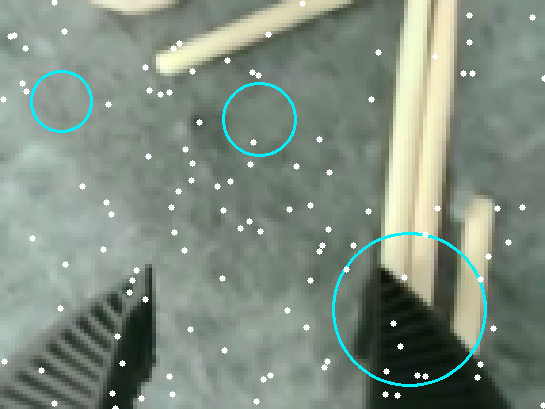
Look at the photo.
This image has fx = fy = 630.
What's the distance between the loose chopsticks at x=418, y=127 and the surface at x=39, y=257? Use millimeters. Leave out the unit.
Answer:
101
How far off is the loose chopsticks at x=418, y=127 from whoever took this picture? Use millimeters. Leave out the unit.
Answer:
144
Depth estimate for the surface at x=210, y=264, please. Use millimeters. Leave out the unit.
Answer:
156
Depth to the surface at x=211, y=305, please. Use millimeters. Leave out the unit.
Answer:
157
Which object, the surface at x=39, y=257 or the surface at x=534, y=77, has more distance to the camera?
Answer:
surface at x=39, y=257
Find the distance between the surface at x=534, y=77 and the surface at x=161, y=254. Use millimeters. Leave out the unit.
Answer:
95
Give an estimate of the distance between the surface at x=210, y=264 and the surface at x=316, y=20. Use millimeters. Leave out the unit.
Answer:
64
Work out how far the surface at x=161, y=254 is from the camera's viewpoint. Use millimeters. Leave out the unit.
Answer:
158
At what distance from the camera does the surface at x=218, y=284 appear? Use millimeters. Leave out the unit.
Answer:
156
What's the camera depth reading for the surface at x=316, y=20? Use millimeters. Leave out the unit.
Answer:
147
